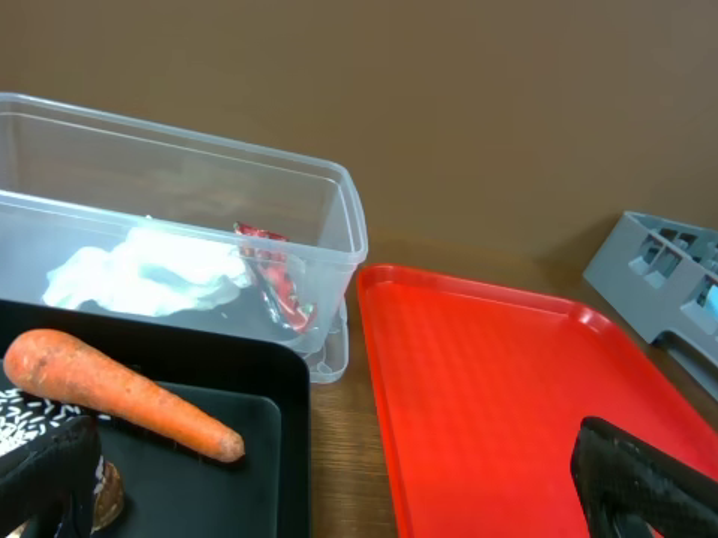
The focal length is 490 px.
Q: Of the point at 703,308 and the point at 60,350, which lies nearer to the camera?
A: The point at 60,350
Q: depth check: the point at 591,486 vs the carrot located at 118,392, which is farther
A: The carrot located at 118,392
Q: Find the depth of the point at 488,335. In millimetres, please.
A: About 475 millimeters
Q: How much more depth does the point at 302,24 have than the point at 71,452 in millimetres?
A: About 431 millimeters
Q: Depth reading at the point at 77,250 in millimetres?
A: About 302 millimeters
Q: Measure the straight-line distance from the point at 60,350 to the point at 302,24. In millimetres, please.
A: About 408 millimeters
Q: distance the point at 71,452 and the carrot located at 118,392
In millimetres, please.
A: About 206 millimeters
